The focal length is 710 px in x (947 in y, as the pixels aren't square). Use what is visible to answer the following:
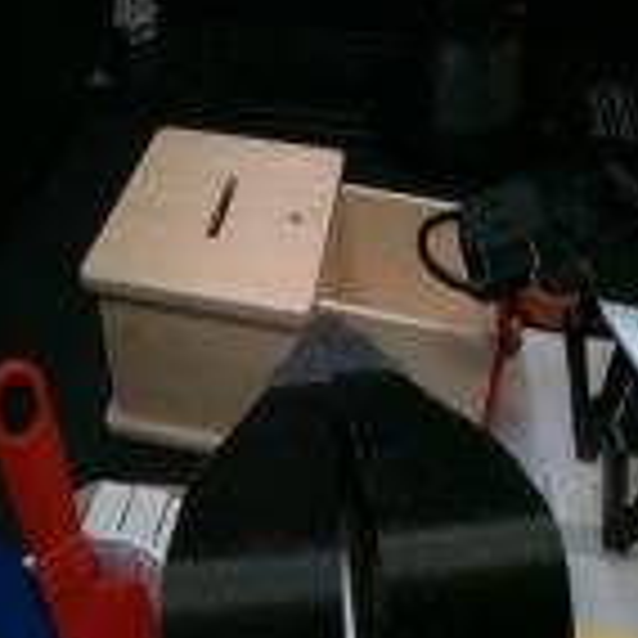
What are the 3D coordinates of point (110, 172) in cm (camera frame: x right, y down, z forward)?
(-22.3, -11.7, 74.2)

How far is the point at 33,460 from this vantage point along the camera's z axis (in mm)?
287

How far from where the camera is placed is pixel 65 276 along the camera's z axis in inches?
24.89

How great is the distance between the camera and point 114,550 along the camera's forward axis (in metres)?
0.324

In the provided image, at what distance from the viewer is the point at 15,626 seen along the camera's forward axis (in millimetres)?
292

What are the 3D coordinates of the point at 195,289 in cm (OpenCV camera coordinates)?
(-7.8, -1.4, 44.4)

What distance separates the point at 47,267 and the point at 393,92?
0.408 m

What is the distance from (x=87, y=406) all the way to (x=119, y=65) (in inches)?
20.71

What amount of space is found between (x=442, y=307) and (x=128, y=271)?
24.5 centimetres

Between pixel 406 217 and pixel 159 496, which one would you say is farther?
pixel 406 217

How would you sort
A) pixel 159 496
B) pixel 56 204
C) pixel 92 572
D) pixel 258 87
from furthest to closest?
pixel 258 87, pixel 56 204, pixel 159 496, pixel 92 572

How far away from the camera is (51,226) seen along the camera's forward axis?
67.9 centimetres

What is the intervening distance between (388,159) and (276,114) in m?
0.149

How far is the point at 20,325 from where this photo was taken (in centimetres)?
59.0

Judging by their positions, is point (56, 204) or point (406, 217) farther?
point (56, 204)

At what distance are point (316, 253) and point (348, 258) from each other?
9.3cm

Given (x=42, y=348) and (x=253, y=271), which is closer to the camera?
(x=253, y=271)

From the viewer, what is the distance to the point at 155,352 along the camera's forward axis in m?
0.479

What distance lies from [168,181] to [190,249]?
0.223 ft

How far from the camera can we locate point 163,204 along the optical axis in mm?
498

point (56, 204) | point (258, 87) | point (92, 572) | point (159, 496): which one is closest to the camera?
point (92, 572)

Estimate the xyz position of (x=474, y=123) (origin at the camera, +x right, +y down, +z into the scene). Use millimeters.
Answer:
(164, -156, 738)

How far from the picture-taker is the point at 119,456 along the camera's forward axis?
1.659ft
